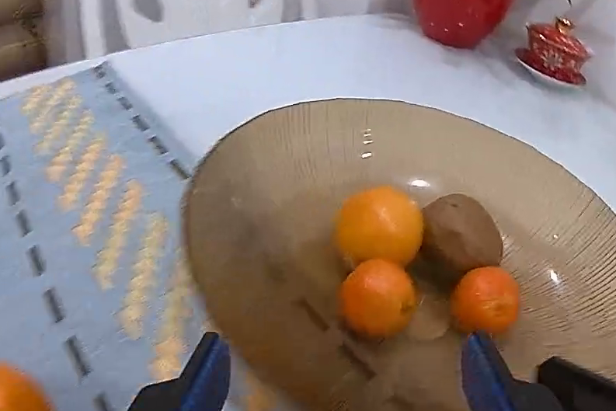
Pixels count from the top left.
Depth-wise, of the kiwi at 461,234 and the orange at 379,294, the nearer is the orange.
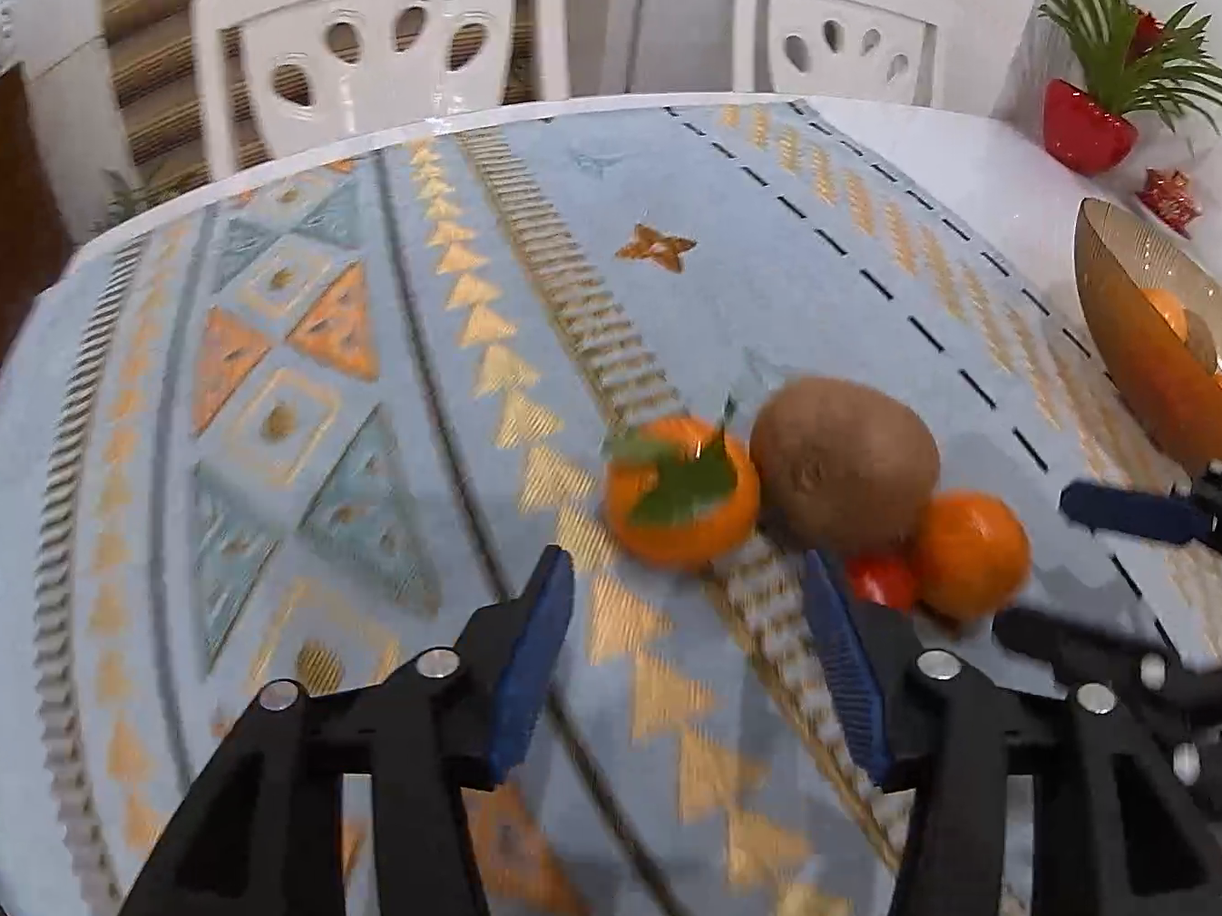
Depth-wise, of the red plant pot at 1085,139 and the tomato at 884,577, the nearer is the tomato.
